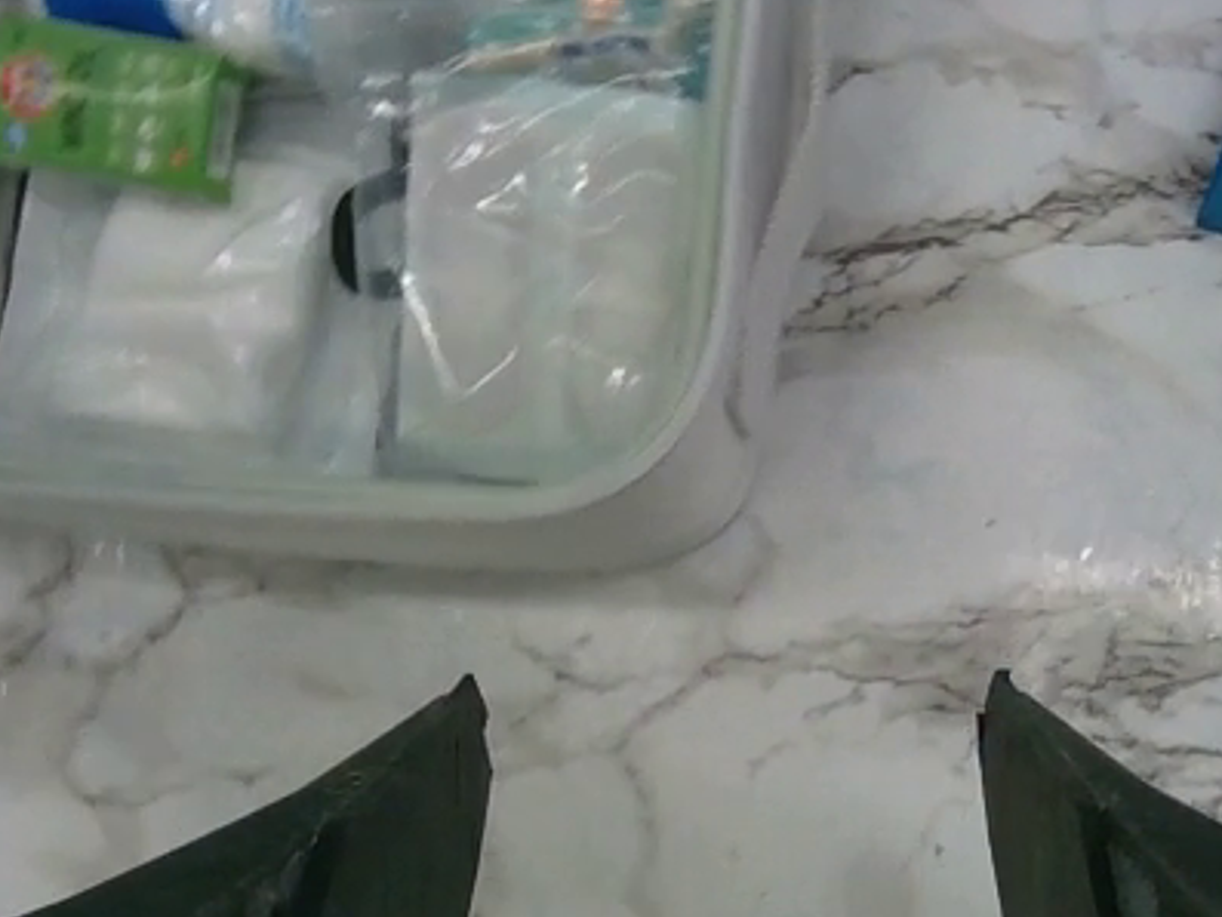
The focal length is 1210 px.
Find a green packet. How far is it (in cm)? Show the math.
Location: (90, 100)
Edges: (97, 173), (121, 34)
Apparent size = √((121 - 97)² + (173 - 34)²) = 141 px
Physical size ≈ 3.4 cm
Distance from the camera = focal length × physical size / apparent size = 1210 × 3.4 / 141 = 29.2 cm
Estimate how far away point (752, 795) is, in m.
0.295
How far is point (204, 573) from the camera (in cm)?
31.7
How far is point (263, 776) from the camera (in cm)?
30.9
